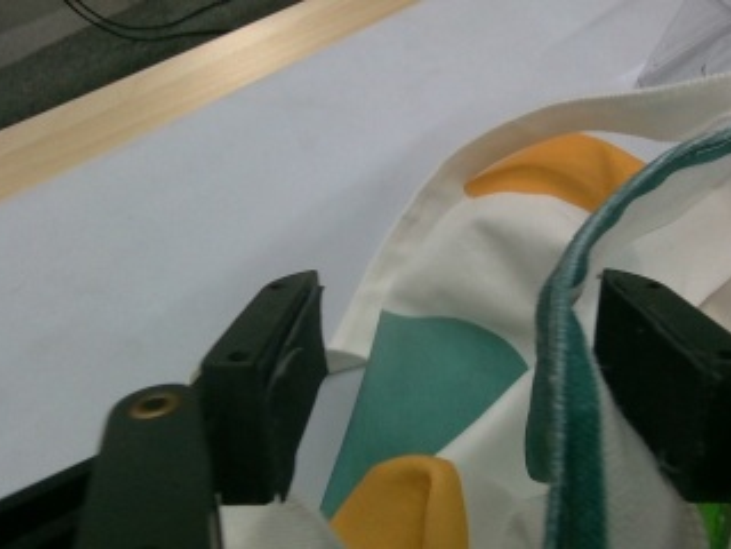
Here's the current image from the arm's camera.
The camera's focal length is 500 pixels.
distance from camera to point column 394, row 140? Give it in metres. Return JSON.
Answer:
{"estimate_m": 0.315}
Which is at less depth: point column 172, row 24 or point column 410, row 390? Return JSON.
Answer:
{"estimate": "point column 410, row 390"}
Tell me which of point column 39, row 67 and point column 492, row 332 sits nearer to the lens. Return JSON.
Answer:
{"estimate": "point column 492, row 332"}
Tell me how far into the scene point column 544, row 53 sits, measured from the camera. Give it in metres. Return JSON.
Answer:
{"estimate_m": 0.349}
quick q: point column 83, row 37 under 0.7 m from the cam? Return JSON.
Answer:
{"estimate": false}
